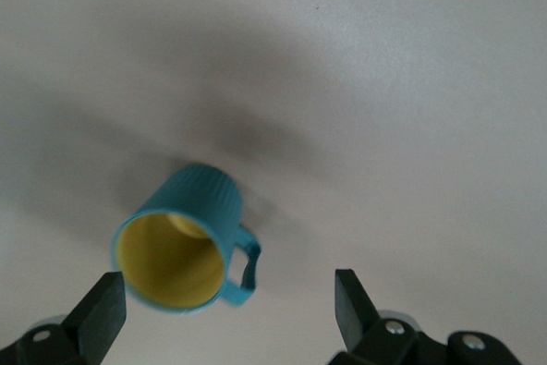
- Sideways move to line up with the cup, please.
- 5.3cm to the left
- From the camera, how far is the cup?
- Around 31.8cm
